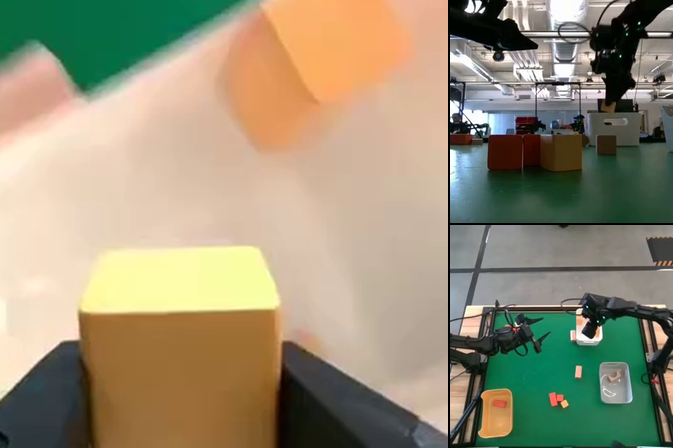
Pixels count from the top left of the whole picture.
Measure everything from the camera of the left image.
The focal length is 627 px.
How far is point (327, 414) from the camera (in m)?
0.08
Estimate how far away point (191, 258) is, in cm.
10.9
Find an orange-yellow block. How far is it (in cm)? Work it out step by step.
Position in the image: (181, 362)
Edges: (85, 365), (281, 365)
Size in pixels = 281 − 85 = 196 px
Actual size ≈ 2.8 cm
Distance from the camera = focal length × actual size / size in pixels = 627 × 2.8 / 196 = 9.0 cm
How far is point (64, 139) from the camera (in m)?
0.19
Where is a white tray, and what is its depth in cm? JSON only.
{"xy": [445, 295], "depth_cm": 22.5}
